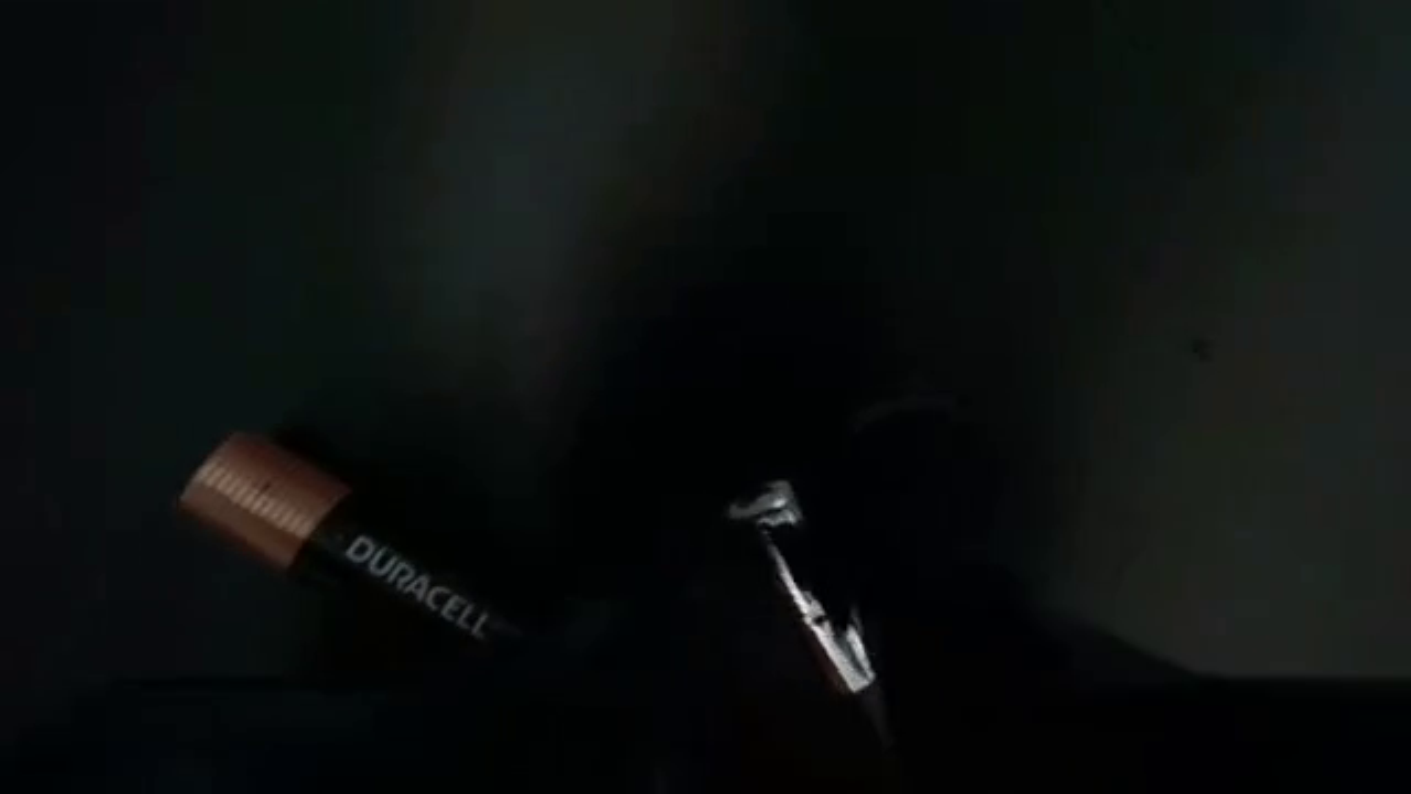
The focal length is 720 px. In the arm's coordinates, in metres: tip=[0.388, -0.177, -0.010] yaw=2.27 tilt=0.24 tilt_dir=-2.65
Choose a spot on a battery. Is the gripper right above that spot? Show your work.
Battery: at (356, 541)
Where the gripper would land: (781, 522)
Offset right in the picture ~ -0.056 m
Offset up in the picture ~ 0.003 m
Picture right, in the arm's axes = (cos(yaw), sin(yaw)) = (cos(2.27), sin(2.27)) = (-0.644, 0.765)
Picture up, in the arm's axes = (-sin(yaw), cos(yaw)) = (-0.765, -0.644)
Move = offset right * picture right + offset up * picture up = -0.056 * (-0.644, 0.765) + 0.003 * (-0.765, -0.644) = (0.034, -0.045) m
Target = tip + move = (0.388, -0.177) + (0.034, -0.045) = (0.422, -0.222) m
Distance to move = sqrt(0.034**2 + (-0.045)**2) = 0.056 m
Lined up (within 0.02 m)? 0.056 >= 0.02, so no
